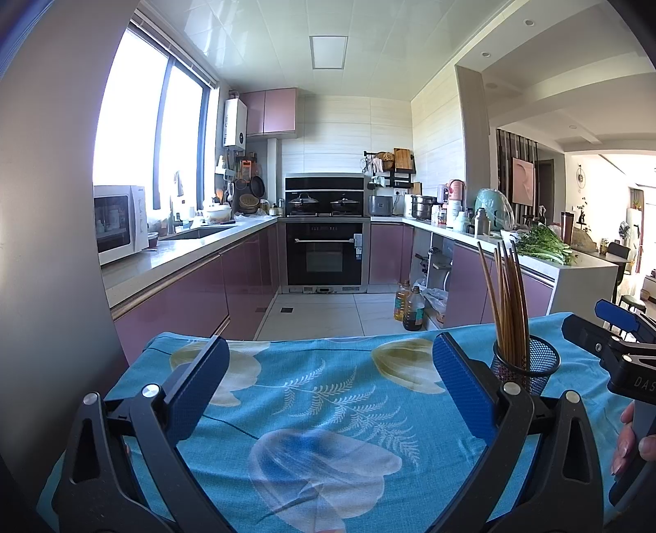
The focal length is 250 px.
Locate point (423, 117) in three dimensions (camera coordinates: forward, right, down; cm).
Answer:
(237.8, 105.6, -168.0)

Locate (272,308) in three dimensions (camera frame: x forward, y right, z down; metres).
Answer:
(2.263, -0.535, 0.407)

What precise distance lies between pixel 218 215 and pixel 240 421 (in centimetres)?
200.4

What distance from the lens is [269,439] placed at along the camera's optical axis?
22.2 centimetres

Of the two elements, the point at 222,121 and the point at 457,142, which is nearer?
the point at 457,142

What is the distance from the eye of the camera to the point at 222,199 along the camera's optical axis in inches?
84.98

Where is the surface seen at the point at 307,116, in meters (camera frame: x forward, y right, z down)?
(2.714, -0.280, -1.818)

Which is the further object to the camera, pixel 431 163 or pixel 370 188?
pixel 370 188

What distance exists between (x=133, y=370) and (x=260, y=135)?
2.826 meters

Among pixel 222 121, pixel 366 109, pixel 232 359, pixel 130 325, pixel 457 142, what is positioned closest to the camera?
pixel 232 359

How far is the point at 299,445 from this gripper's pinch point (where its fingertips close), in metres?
0.183

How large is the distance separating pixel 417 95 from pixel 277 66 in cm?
167.0

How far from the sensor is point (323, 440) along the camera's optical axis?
0.226 metres

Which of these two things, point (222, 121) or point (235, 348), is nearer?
point (235, 348)

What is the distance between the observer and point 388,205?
2.575 m

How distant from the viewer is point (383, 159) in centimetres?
278.9

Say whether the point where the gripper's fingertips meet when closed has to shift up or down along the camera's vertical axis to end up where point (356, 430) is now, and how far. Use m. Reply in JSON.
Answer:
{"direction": "down", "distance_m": 0.153}

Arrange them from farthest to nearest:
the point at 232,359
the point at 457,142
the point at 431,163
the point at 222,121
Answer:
the point at 431,163 > the point at 222,121 > the point at 457,142 > the point at 232,359

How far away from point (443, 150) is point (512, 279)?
2254 millimetres

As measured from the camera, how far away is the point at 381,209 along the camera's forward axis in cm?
257.3

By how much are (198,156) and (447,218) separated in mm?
2314

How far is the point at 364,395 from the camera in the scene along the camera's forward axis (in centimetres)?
29.9

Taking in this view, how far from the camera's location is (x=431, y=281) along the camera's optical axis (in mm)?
1859

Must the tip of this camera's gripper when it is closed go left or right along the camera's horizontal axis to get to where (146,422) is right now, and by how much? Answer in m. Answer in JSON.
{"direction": "left", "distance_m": 0.052}

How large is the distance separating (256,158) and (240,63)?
124.0 centimetres

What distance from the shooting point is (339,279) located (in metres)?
2.632

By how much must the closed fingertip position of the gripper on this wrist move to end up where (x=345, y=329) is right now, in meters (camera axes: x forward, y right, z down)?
(1.812, 0.118, 0.477)
